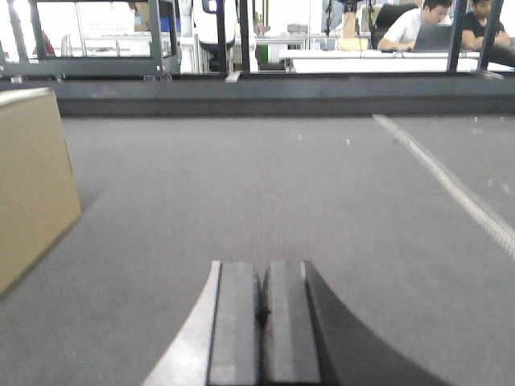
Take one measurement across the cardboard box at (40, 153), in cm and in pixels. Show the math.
Real span ≈ 17.7 cm
Edge pixels: (40, 88), (40, 255)
Span in the image = 255 − 88 = 167 px
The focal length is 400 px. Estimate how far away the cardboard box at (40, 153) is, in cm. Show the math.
Distance from the camera = focal length × real span / span in the image = 400 × 17.7 / 167 = 42.4 cm
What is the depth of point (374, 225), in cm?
46.9
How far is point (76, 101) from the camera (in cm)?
97.2
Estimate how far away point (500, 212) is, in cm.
49.6
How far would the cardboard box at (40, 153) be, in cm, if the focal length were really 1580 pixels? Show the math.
Distance from the camera = focal length × real span / span in the image = 1580 × 17.7 / 167 = 167.5 cm
